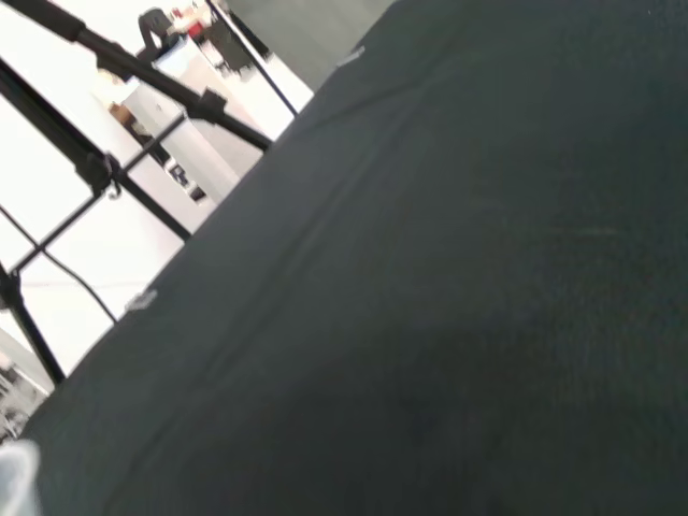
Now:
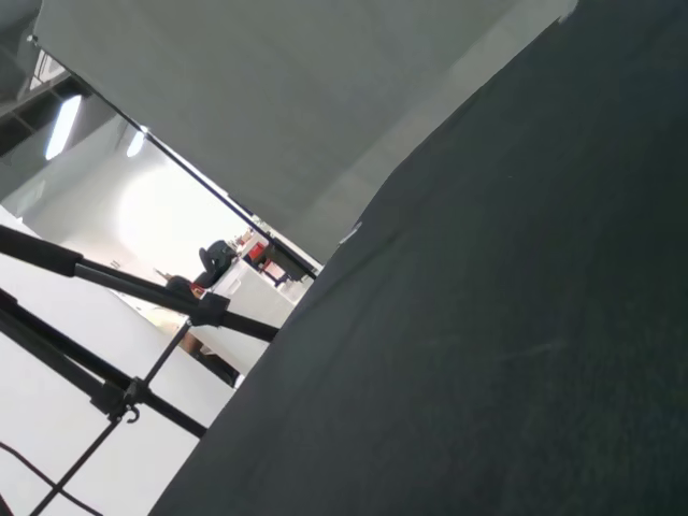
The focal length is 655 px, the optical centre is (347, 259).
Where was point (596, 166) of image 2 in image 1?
[645, 80]
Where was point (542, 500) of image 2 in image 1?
[589, 338]
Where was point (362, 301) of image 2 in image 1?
[382, 139]
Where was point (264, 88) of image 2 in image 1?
out of view
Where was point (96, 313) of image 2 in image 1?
[30, 67]
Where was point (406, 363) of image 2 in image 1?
[447, 212]
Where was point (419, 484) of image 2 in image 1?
[474, 310]
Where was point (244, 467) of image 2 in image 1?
[266, 264]
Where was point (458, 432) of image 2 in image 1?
[509, 279]
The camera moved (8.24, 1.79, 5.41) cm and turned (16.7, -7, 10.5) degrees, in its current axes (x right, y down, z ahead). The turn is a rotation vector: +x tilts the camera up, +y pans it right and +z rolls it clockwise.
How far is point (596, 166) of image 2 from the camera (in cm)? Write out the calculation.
In image 1: (645, 80)
Lens distortion: small
Without the rotation = (645, 80) rotated by (-16.7, 7, -10.5) degrees = (708, 211)
Disparity in x = 708 − 596 = 112 px
Pixels from centre = 708 − 347 = 361 px
Depth = (focal length × move right − pixels from centre × move ahead) ÷ disparity = (655 × 8.24 − 361 × 5.41) ÷ 112 = (5397.2 − 1953.01) ÷ 112 = 3444.19 ÷ 112 = 30.8 cm
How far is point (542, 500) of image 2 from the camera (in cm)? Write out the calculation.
In image 1: (589, 338)
Lens distortion: small
Without the rotation = (589, 338) rotated by (-16.7, 7, -10.5) degrees = (738, 493)
Disparity in x = 738 − 542 = 196 px
Pixels from centre = 738 − 347 = 391 px
Depth = (focal length × move right − pixels from centre × move ahead) ÷ disparity = (655 × 8.24 − 391 × 5.41) ÷ 196 = (5397.2 − 2115.31) ÷ 196 = 3281.89 ÷ 196 = 16.7 cm
